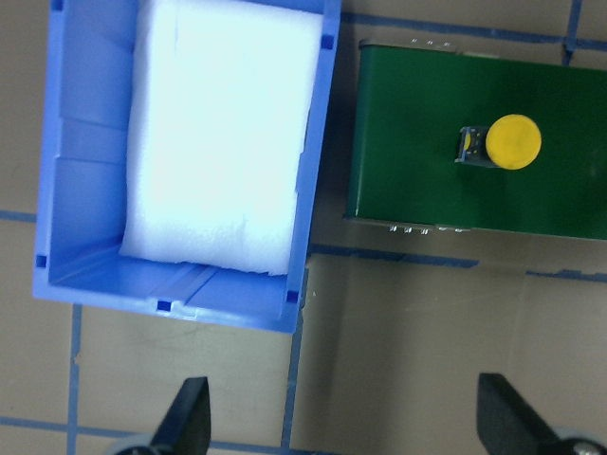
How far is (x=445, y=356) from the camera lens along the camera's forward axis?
18.83 inches

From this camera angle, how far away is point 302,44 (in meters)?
0.411

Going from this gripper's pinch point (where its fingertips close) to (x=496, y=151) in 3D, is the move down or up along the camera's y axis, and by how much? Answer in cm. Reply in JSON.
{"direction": "up", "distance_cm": 11.3}

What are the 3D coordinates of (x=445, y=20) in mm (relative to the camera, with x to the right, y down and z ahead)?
(139, -209, 439)

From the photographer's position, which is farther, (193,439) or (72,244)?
(72,244)

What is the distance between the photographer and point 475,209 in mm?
387

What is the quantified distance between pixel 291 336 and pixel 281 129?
0.219 m

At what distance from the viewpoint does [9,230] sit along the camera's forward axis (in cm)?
46.3

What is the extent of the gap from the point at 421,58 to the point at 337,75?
9.8 centimetres

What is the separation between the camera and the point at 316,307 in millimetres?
472

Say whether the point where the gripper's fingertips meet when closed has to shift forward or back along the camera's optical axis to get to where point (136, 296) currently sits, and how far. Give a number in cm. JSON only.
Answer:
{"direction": "forward", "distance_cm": 17.6}

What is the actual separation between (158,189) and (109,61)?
119 millimetres

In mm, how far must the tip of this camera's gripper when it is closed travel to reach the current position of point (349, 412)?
358

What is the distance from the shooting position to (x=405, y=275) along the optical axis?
468 mm

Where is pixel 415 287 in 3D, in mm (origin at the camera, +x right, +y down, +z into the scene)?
(117, 62, 470)

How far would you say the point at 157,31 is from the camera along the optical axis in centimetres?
41.1

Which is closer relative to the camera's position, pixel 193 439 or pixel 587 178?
pixel 193 439

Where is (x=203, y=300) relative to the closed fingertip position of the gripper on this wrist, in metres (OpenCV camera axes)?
(-0.094, -0.001, 0.189)

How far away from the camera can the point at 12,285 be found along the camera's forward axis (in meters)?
0.469

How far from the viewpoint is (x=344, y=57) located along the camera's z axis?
443 millimetres

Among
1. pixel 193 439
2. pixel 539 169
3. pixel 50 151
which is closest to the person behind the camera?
pixel 193 439

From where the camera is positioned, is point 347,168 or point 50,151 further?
point 347,168

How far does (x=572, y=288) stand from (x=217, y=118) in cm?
40.9

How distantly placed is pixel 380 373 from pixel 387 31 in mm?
358

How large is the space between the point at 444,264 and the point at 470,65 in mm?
200

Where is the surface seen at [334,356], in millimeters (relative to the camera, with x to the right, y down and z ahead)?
(31, 139, 478)

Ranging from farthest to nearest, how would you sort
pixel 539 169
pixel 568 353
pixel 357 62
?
pixel 568 353, pixel 357 62, pixel 539 169
